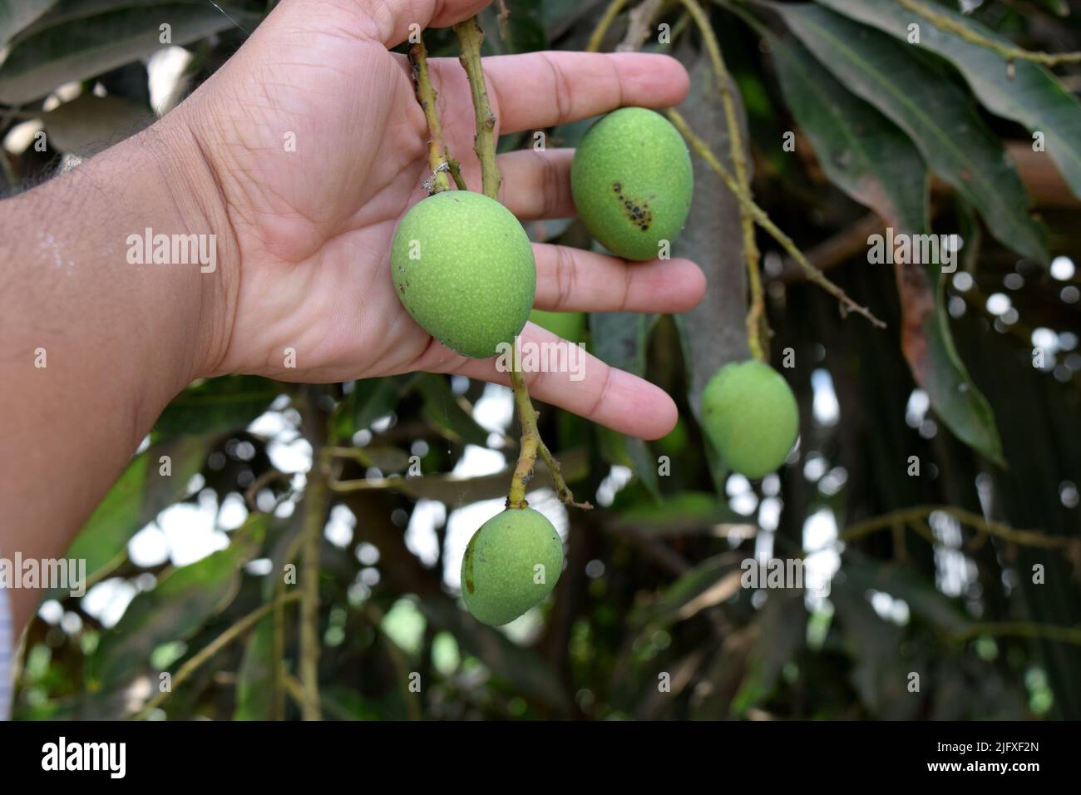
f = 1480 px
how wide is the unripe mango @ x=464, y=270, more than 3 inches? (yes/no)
No
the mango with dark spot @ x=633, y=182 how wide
It measures about 1.2 inches.
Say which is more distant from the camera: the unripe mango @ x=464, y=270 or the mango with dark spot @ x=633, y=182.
The mango with dark spot, by depth.
